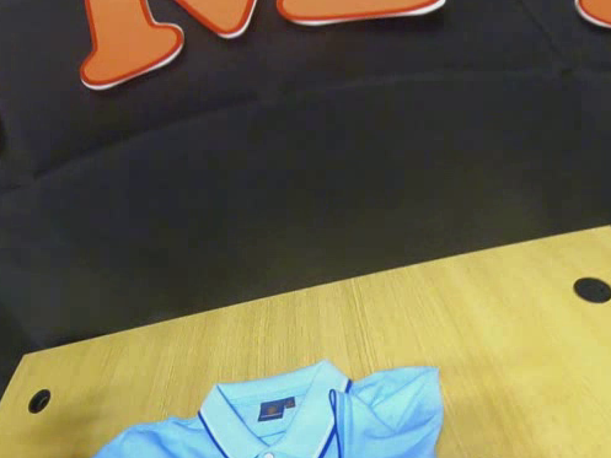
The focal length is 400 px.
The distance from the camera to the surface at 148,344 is 51.4 cm.
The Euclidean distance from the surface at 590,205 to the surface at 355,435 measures 45.2 cm.
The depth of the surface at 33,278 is 48.8 cm.
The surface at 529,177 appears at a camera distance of 41.5 cm.
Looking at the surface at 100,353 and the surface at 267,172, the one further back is the surface at 100,353.
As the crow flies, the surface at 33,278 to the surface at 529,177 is 69.2 cm.
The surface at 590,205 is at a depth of 43.8 cm.
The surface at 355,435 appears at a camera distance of 30.3 cm.
